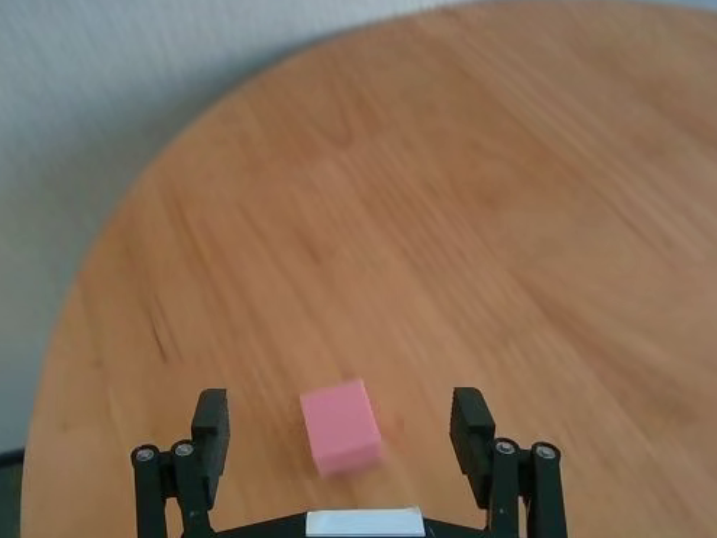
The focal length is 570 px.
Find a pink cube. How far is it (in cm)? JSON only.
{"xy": [341, 428], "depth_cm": 24.9}
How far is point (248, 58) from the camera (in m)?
0.47
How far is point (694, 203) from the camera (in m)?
0.33
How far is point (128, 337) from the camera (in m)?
0.33
